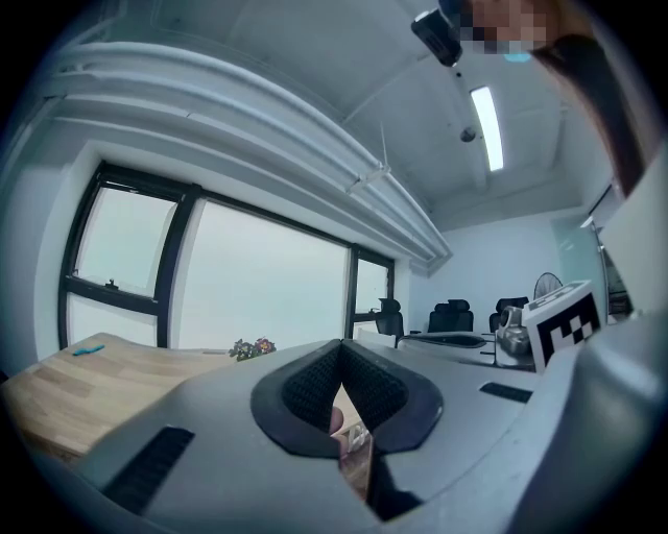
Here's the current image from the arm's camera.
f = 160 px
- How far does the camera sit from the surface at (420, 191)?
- About 2.79 m
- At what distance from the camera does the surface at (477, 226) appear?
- About 2.31 m
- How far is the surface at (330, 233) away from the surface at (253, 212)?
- About 0.79 m
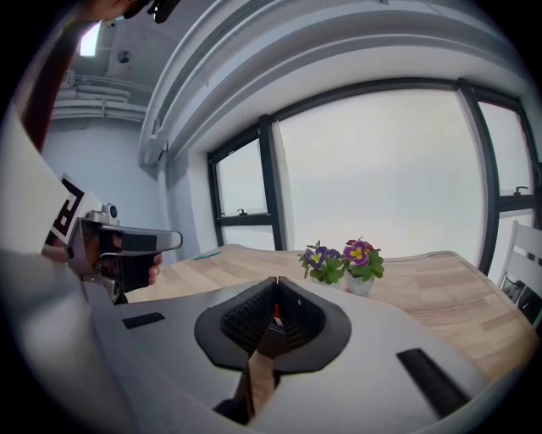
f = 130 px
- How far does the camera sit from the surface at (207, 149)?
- About 1.35 m
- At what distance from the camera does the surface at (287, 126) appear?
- About 0.93 m
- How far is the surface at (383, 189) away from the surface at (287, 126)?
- About 0.86 m
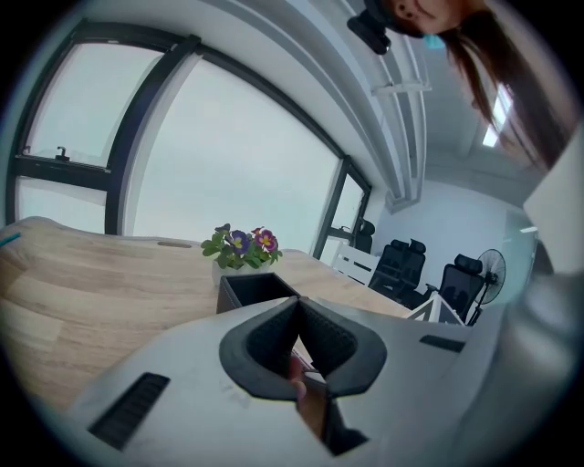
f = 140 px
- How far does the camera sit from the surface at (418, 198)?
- About 2.09 m
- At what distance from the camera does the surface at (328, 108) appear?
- About 0.79 m
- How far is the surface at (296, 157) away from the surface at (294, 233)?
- About 0.68 m
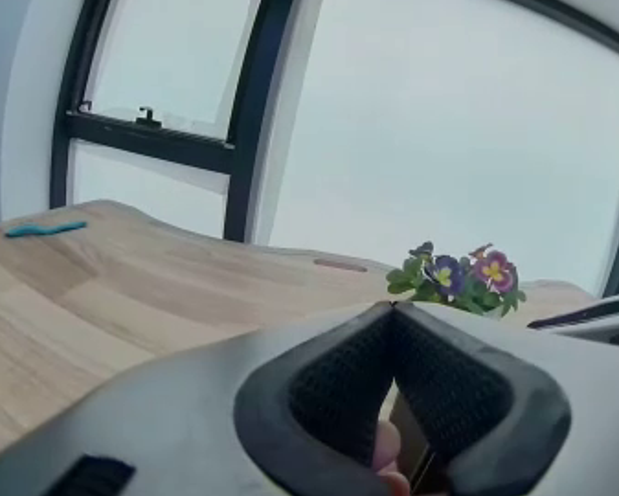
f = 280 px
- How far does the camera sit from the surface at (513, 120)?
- About 0.74 m
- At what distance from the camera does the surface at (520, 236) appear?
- About 0.89 m
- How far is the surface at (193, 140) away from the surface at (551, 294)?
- About 1.19 m
